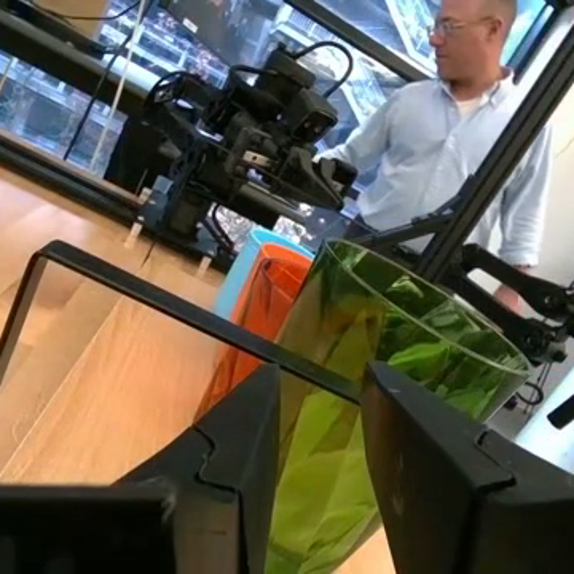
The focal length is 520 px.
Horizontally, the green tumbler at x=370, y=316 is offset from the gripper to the right.
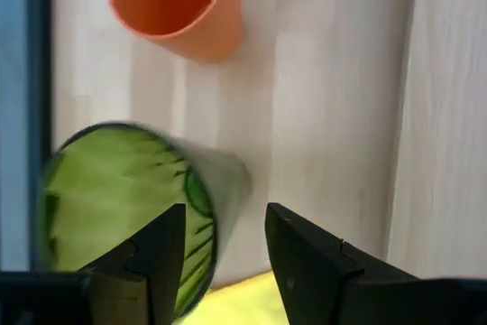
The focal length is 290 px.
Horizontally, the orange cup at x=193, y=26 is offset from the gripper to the left.
